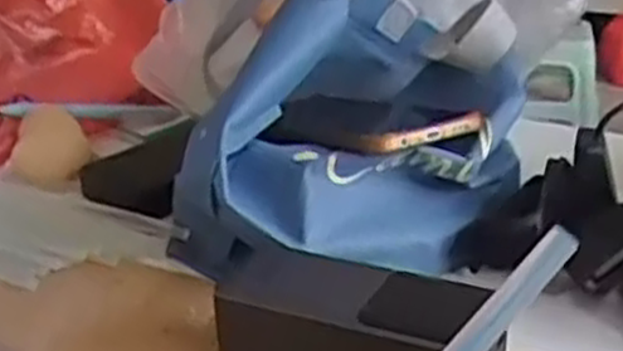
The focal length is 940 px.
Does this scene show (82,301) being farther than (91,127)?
No

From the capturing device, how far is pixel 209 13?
783 mm

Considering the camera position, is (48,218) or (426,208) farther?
(48,218)

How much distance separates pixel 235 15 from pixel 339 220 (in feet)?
0.612

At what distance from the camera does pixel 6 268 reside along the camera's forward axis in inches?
22.17

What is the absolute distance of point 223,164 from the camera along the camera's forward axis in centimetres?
50.2

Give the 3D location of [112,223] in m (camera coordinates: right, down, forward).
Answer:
(-0.130, 0.031, 0.604)

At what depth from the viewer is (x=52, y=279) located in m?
0.547

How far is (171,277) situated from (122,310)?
45 mm

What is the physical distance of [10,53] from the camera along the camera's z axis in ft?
2.742

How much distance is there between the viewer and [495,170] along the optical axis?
567 millimetres

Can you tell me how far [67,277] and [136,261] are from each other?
0.151ft

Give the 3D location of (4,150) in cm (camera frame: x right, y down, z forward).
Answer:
(-23.9, -2.0, 71.9)

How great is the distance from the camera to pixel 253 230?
50.7cm

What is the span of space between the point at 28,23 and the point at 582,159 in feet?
1.745

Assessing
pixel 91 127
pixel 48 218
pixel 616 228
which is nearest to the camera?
pixel 616 228

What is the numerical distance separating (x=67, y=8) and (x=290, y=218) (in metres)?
0.488

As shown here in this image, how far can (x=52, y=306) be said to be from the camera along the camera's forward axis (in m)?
0.516

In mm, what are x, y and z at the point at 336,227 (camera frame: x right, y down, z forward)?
(14, 29, 520)

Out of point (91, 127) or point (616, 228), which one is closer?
point (616, 228)

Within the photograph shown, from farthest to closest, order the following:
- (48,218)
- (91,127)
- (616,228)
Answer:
(91,127) → (48,218) → (616,228)

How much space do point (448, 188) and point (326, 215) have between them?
0.079 metres

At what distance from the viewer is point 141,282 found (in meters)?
0.539
